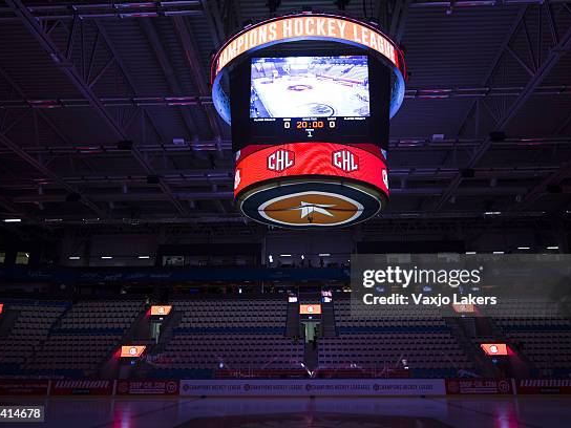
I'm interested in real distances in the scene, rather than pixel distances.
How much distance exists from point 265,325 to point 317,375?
31.3ft

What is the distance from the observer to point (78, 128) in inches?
745

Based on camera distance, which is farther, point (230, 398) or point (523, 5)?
point (230, 398)

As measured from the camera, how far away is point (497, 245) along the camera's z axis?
3407 cm

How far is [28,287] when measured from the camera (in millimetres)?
35851

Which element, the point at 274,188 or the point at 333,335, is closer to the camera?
the point at 274,188

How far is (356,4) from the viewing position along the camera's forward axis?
11829mm

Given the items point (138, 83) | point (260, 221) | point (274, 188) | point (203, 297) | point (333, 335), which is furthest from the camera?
point (203, 297)

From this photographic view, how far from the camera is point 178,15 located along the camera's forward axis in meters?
10.9

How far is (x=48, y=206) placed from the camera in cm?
2983

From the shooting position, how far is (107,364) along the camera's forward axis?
24.9 meters

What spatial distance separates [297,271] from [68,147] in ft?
55.5

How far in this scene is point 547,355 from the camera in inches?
951

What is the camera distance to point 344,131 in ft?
29.4

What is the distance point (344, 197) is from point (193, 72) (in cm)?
708

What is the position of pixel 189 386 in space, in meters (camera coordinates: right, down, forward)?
(-3.85, 6.93, 17.80)

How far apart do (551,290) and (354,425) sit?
80.7ft

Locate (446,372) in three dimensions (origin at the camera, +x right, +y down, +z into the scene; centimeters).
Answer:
(770, 759, 2098)

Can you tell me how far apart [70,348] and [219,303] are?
373 inches

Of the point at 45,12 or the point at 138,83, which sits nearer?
the point at 45,12

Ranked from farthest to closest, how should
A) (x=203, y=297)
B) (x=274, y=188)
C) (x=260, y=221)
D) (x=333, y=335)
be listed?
(x=203, y=297), (x=333, y=335), (x=260, y=221), (x=274, y=188)

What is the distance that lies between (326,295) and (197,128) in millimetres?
16011

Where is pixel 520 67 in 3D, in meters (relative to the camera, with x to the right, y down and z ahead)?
(7.74, -4.83, 14.45)
